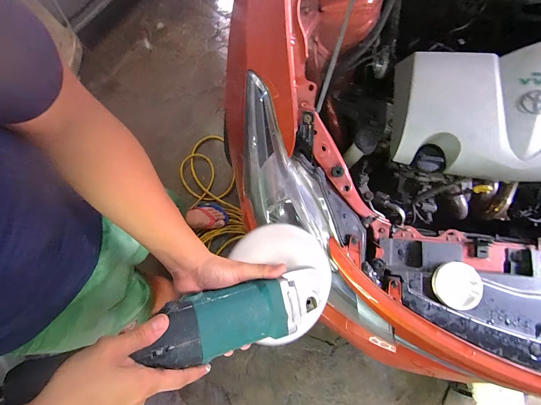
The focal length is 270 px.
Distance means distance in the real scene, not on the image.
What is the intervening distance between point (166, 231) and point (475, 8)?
102.0cm

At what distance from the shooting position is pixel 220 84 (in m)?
1.53

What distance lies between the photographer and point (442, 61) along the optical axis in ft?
1.74

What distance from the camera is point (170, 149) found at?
4.548ft

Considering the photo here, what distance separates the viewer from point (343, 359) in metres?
1.12

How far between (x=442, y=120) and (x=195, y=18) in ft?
5.39

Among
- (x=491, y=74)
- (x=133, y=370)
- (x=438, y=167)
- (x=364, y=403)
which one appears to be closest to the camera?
(x=133, y=370)

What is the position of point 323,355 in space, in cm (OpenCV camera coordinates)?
(22.6, 65.0, 115.0)

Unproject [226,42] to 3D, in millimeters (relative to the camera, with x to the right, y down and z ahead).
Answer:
(-263, -948, 1610)

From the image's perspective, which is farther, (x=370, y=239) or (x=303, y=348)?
(x=303, y=348)

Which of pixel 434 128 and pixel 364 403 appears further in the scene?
pixel 364 403

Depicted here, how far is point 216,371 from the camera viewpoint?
117.5 centimetres

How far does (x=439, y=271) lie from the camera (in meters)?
0.59

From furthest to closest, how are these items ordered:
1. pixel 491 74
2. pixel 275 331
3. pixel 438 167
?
pixel 438 167, pixel 491 74, pixel 275 331

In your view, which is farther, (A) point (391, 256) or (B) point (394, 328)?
(A) point (391, 256)

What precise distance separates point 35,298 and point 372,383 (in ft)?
4.08

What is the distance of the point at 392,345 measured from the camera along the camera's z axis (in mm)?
604

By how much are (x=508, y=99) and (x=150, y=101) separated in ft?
4.63

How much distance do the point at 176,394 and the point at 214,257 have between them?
3.634 feet

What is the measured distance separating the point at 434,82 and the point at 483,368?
584 millimetres

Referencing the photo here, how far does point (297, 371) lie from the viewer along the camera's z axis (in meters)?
1.15

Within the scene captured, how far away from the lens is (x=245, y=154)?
63.8 centimetres

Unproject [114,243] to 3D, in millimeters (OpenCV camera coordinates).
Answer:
(-304, 80, 530)
